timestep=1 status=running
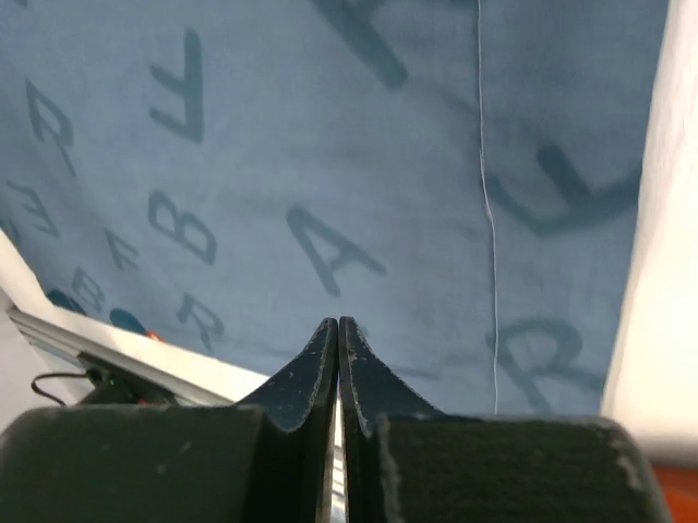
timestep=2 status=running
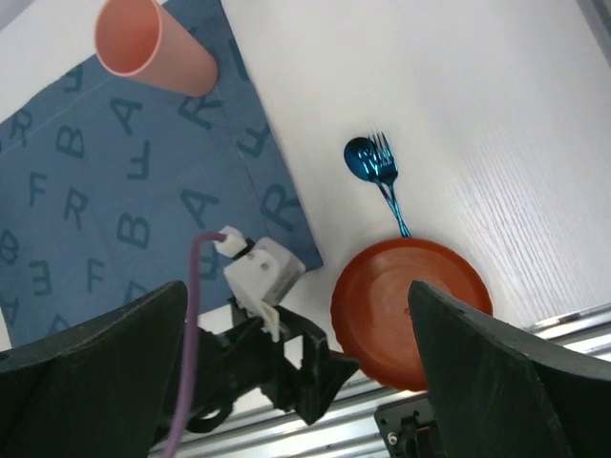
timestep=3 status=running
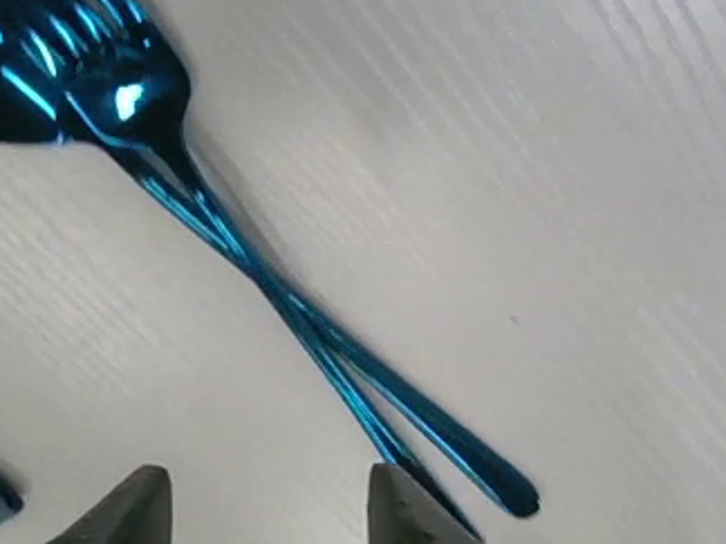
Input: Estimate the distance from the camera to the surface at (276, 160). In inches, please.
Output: 7.6 inches
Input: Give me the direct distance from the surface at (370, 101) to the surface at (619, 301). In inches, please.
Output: 3.1 inches
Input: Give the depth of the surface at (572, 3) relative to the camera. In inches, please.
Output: 7.0 inches
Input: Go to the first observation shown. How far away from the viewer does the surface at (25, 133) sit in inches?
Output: 12.5 inches
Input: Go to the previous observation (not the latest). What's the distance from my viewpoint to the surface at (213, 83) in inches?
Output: 19.2 inches
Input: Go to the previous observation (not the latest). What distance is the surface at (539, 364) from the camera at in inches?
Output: 2.8 inches
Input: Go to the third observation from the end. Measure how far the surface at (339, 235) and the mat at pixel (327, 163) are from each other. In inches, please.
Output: 1.6 inches
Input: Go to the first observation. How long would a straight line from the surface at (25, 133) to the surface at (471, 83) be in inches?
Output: 13.2 inches
